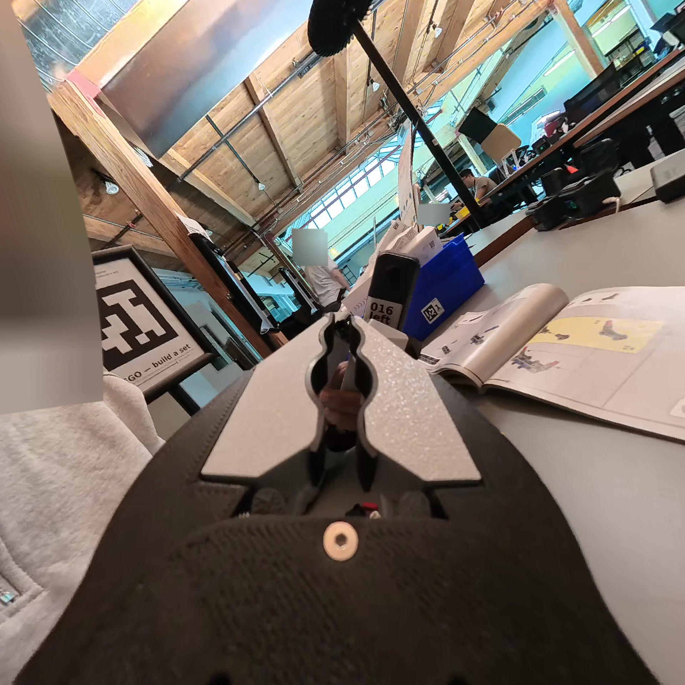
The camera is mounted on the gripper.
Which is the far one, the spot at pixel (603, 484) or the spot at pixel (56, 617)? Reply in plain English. Seen from the camera, of the spot at pixel (603, 484) and the spot at pixel (56, 617) the further one is the spot at pixel (56, 617).
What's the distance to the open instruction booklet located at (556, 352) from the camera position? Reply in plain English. The camera is separated from the open instruction booklet located at (556, 352) by 22 cm.
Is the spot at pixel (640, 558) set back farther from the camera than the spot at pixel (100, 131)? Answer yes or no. No
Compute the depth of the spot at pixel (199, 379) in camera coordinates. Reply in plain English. From the viewpoint of this photo, the spot at pixel (199, 379) is 428 cm away.
